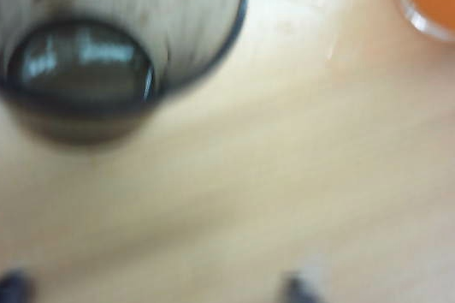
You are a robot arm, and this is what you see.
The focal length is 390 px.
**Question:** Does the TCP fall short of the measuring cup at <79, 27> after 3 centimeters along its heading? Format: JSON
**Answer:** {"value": true}

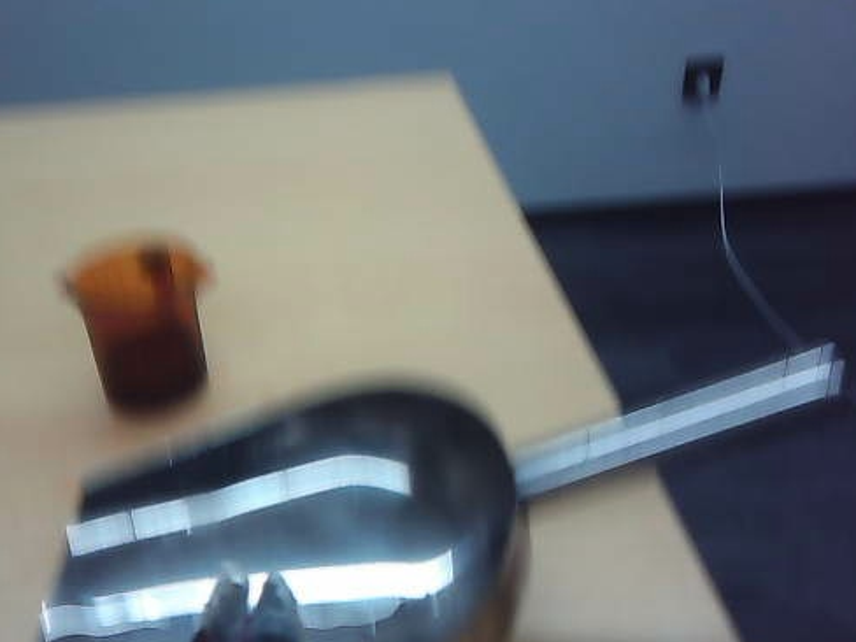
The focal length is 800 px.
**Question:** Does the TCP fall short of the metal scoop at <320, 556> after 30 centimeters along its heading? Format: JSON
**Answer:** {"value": false}

